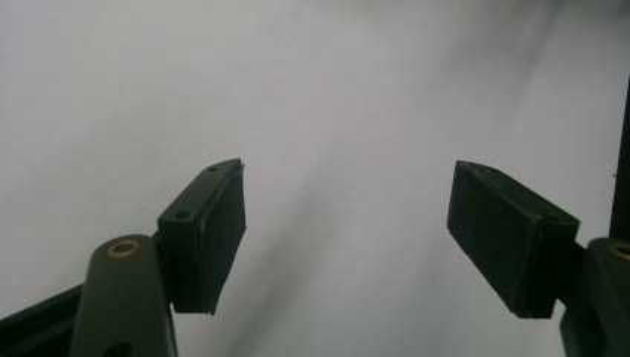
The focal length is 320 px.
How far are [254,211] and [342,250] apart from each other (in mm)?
46

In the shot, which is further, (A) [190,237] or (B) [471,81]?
(B) [471,81]

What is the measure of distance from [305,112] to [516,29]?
0.197 metres

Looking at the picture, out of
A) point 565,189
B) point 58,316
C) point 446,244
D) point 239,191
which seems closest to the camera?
point 58,316

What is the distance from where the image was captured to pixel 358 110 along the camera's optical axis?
7.65 inches

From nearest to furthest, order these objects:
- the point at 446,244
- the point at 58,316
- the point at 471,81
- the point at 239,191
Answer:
1. the point at 58,316
2. the point at 239,191
3. the point at 446,244
4. the point at 471,81

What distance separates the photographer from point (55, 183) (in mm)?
146

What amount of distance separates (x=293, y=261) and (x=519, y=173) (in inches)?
5.77

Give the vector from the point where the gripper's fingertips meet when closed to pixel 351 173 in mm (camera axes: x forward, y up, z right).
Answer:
(63, 5, 10)

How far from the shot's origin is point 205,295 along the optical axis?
7.3cm

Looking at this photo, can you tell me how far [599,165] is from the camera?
207 mm

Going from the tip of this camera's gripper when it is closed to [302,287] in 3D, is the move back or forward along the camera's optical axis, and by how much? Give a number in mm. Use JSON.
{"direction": "forward", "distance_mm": 33}

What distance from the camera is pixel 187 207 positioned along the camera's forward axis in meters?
0.074

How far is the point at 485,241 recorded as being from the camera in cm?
8.6

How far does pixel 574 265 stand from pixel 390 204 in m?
0.104

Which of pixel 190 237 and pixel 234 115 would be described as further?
pixel 234 115

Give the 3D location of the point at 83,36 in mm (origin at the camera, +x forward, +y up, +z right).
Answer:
(185, 82, -134)

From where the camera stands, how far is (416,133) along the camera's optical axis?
0.194m

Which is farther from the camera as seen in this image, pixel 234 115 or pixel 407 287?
pixel 234 115

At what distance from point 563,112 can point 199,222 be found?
0.840 feet

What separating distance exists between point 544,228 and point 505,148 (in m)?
0.153

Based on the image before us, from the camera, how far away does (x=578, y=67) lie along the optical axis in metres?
0.247

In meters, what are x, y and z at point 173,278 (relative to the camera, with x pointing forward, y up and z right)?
(0.071, -0.022, -0.031)

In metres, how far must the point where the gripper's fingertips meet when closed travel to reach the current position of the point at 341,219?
0.054

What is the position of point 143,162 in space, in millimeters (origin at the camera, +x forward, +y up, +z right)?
(158, 8, -85)

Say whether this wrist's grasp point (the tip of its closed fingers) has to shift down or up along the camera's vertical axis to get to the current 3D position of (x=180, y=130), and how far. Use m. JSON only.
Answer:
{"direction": "up", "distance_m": 0.027}

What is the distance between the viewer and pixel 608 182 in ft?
0.661
